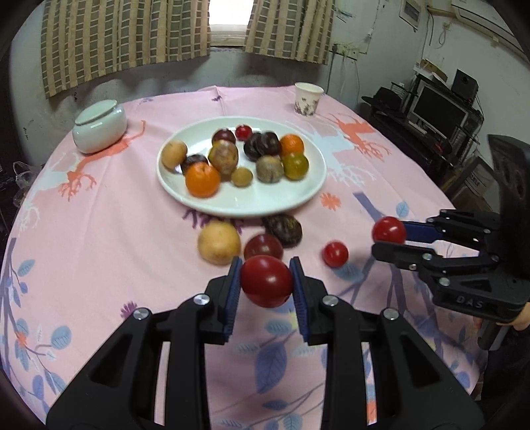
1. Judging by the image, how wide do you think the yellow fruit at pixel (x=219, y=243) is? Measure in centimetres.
Just about 4.5 cm.
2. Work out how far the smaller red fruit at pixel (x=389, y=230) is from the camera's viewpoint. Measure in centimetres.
Roughly 14.1 cm.
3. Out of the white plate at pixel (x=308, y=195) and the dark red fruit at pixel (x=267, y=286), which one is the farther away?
I'd go with the white plate.
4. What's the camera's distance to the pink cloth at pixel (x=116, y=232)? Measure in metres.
Somewhere near 0.207 m.
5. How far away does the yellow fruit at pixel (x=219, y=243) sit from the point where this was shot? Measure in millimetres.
I'd say 192 mm.
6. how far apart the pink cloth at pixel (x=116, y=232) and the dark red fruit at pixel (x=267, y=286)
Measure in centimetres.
Somewhere around 21.7 cm.
